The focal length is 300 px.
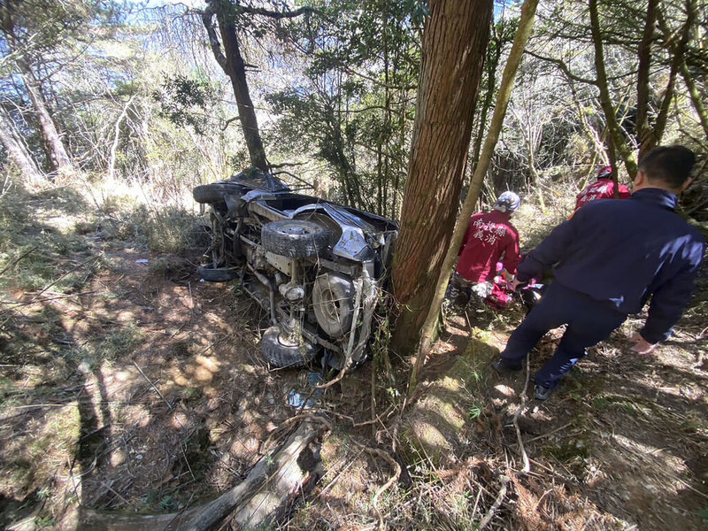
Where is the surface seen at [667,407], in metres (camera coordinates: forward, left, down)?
(1.79, -1.89, 0.86)

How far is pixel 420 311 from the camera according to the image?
2.58 meters

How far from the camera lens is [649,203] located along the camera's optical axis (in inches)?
60.7

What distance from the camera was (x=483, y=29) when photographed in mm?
1816

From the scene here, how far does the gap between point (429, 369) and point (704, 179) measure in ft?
11.6

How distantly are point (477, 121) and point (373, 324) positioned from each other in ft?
9.15

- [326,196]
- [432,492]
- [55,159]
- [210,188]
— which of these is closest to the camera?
[432,492]

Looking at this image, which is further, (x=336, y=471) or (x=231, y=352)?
(x=231, y=352)

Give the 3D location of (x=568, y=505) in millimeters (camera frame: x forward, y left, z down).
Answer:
(1418, -1026, 1149)

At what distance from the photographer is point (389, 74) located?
161 inches

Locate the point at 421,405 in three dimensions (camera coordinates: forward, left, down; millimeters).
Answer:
(2123, -485, 1004)

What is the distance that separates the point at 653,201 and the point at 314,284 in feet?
7.73

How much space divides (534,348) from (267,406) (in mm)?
2401

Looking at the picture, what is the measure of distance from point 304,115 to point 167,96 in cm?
357

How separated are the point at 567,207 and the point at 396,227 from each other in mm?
4645

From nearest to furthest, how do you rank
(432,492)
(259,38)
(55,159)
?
(432,492), (259,38), (55,159)

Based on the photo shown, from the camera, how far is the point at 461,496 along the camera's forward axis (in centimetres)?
158

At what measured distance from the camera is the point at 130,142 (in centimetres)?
966

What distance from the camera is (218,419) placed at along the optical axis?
8.54 feet

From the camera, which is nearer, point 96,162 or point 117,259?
point 117,259

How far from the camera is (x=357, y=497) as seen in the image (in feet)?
5.80

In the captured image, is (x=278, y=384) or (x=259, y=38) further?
(x=259, y=38)

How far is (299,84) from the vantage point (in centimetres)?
491
